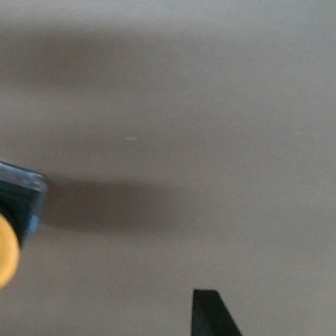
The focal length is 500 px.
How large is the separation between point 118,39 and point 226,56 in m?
0.06

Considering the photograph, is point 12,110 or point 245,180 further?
point 245,180

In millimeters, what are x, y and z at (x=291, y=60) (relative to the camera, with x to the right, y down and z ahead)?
(64, -57, 273)

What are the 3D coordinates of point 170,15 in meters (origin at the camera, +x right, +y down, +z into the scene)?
(0.001, -0.079, 0.257)

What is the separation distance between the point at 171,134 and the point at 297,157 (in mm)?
71

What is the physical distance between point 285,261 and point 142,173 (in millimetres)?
99

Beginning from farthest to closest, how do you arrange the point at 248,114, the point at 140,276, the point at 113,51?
the point at 140,276 → the point at 248,114 → the point at 113,51

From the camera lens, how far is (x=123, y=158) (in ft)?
0.91

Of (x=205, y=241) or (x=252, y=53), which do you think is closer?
(x=252, y=53)

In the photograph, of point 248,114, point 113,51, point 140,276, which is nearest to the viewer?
point 113,51

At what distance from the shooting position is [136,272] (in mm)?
299

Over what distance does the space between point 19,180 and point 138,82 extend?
0.266 ft

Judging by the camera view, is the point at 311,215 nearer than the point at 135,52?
No

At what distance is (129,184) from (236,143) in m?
0.06

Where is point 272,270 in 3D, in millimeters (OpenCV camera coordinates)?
(58, 58, 310)

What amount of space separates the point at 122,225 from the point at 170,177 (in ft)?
0.13

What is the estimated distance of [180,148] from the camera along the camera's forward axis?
0.28 metres

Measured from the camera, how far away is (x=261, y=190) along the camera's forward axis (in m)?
0.29

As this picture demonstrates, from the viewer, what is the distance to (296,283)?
1.033 feet

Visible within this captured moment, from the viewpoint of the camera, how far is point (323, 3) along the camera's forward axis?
0.874 feet

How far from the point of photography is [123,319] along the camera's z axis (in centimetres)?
30.7

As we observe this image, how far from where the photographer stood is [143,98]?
268 mm

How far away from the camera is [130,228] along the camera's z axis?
290 millimetres
